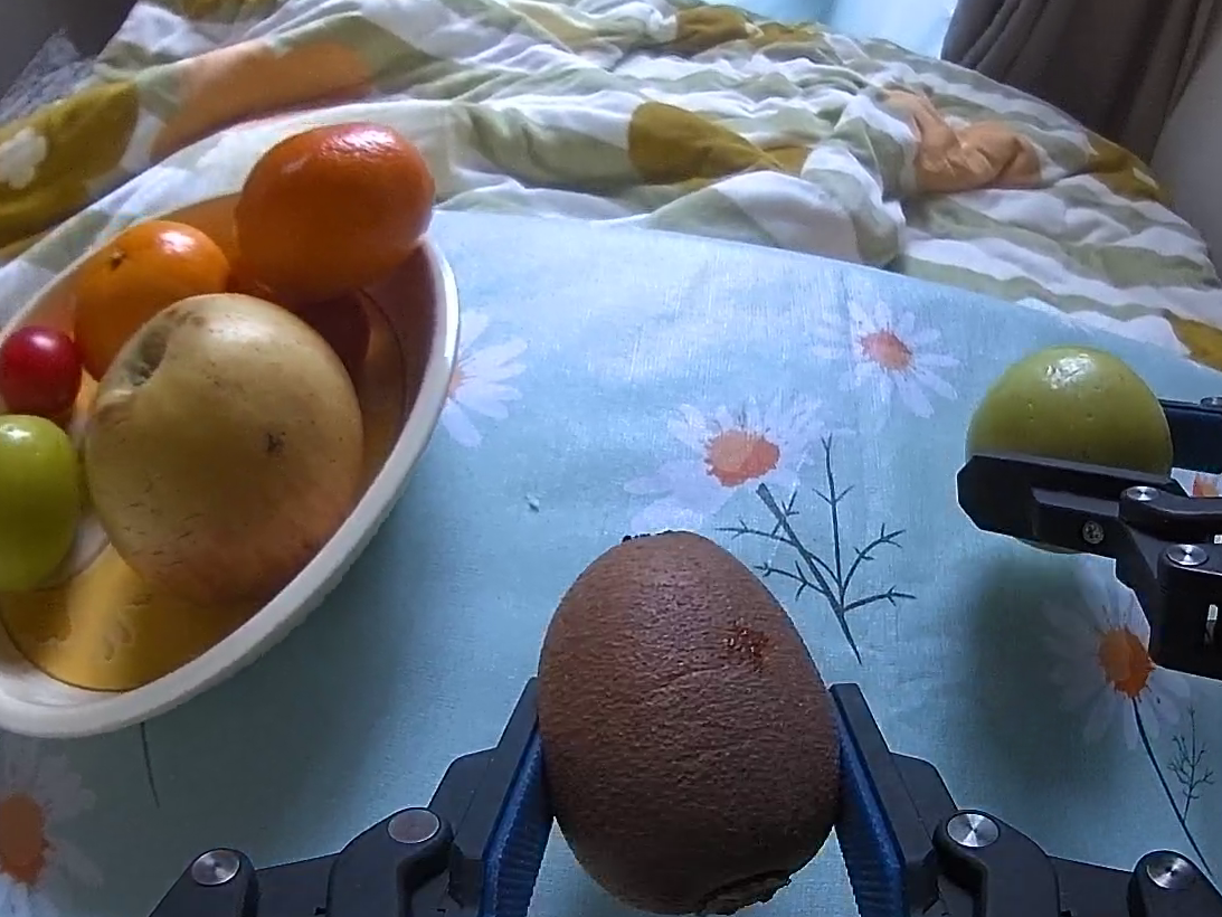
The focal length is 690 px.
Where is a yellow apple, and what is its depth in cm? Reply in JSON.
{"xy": [225, 441], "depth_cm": 11.2}
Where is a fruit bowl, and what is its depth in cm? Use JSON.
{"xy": [162, 648], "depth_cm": 13.5}
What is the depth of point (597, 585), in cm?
11.3
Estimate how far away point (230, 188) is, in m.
0.483
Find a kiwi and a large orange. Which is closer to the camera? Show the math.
Kiwi: pixel (684, 703), depth ≈ 9.5 cm
Large orange: pixel (337, 204), depth ≈ 13.9 cm
Comparison: 9.5 < 13.9
Closer to the camera: kiwi
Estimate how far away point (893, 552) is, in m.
0.188
